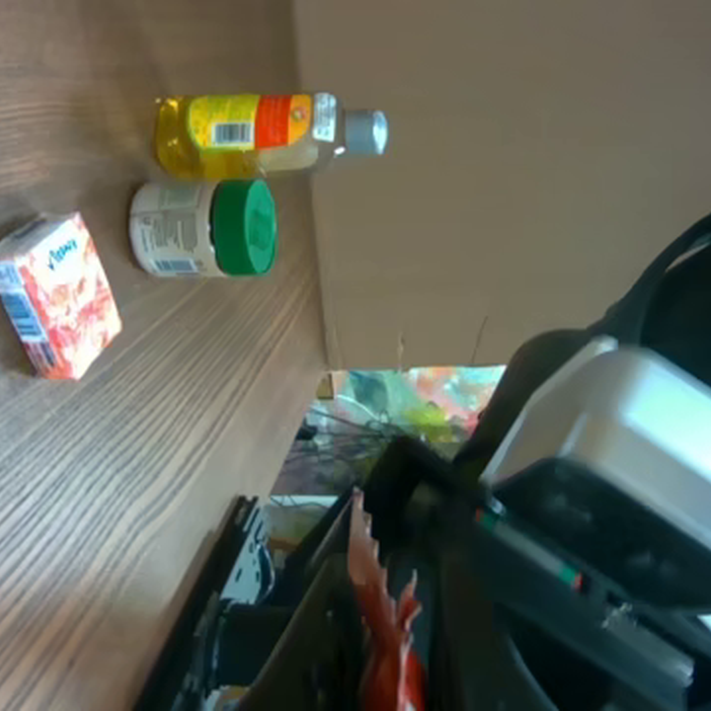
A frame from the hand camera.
Laterally, the bottle near (232, 137) lies away from the gripper tips by 4.6 in to the left.
The distance between the lens and the bottle near (232, 137) is 17.8 in.
Judging by the wrist camera, the tool tip reaches alignment with the bottle near (232, 137) by moving up.
